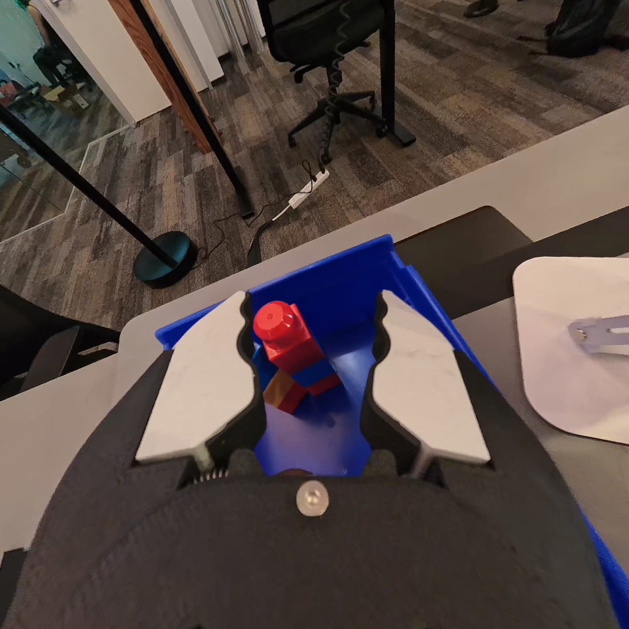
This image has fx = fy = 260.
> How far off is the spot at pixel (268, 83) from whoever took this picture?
2.551 m
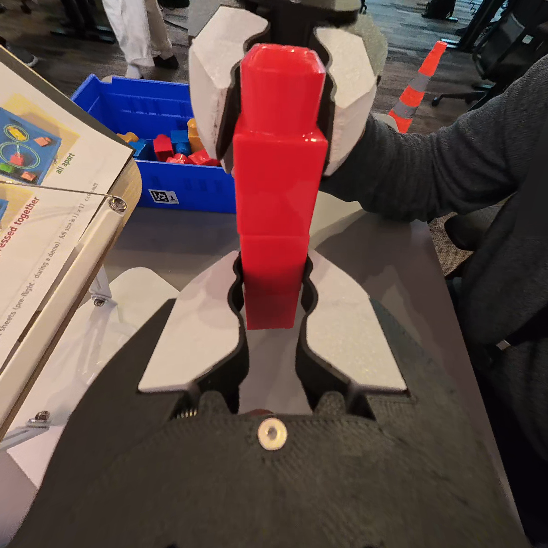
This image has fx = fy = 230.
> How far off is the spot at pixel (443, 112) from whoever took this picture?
2.193 m
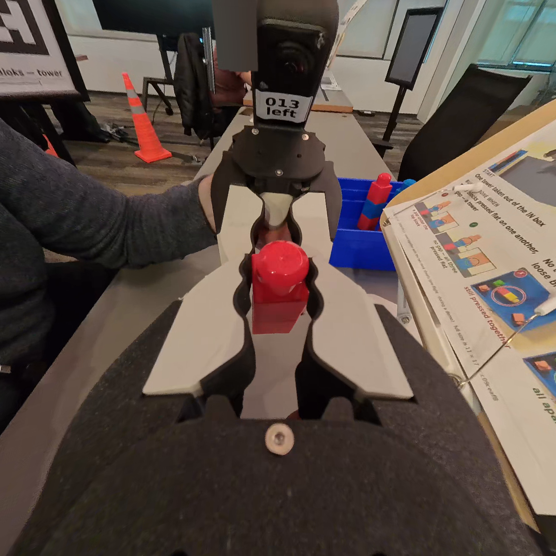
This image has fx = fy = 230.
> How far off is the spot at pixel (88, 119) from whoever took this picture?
2.688 m
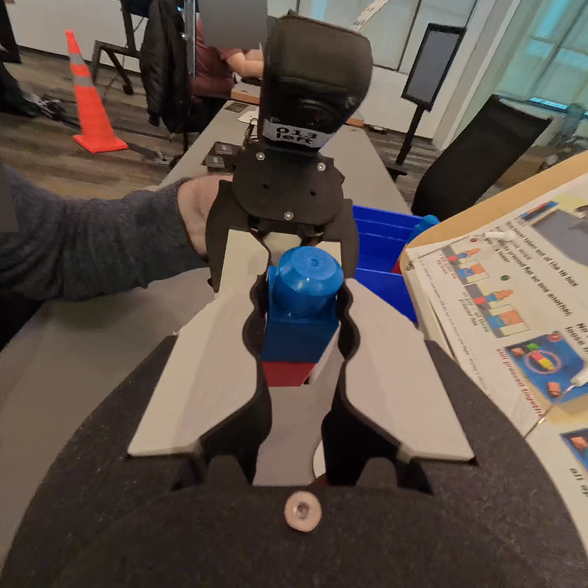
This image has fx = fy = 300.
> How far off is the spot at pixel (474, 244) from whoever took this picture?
0.297 m
